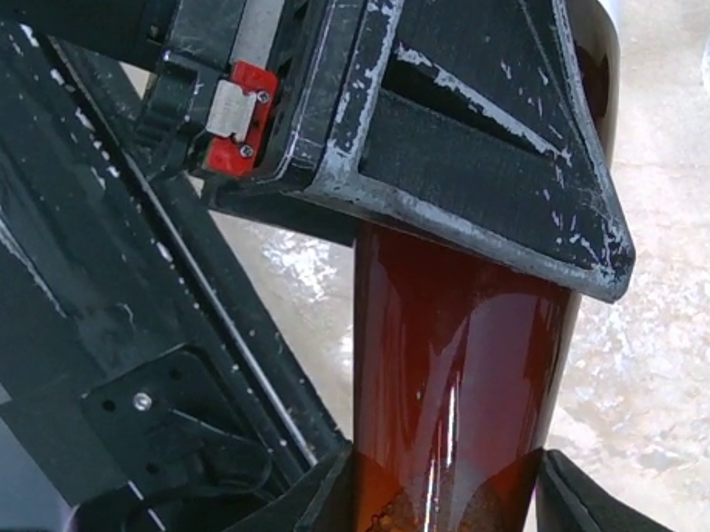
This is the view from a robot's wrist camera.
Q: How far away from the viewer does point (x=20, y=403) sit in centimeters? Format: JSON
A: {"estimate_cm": 36.8}
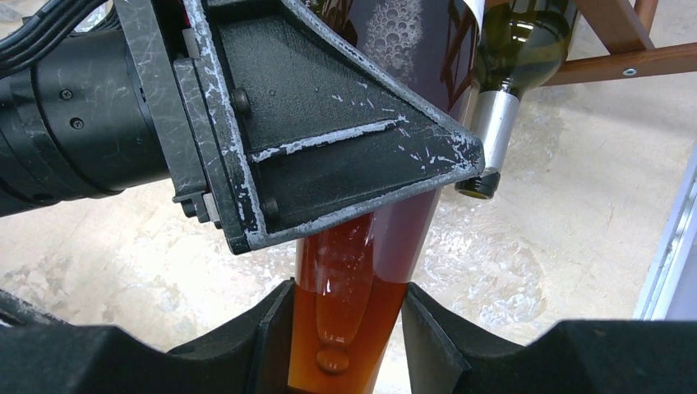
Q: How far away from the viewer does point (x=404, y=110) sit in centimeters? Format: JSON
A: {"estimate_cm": 11.1}
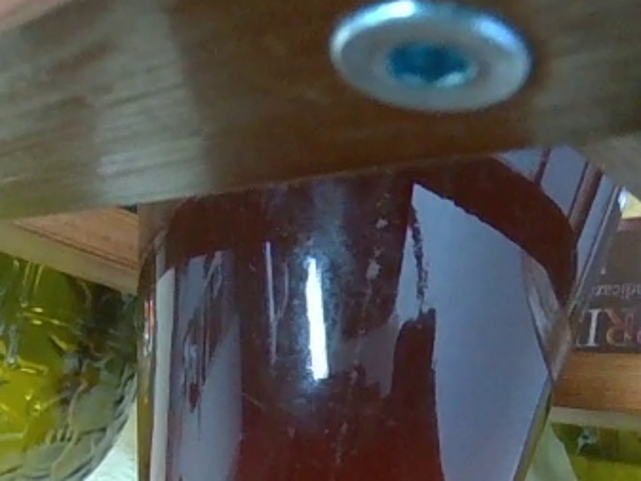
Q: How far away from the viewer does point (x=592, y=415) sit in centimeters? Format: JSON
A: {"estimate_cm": 12.8}
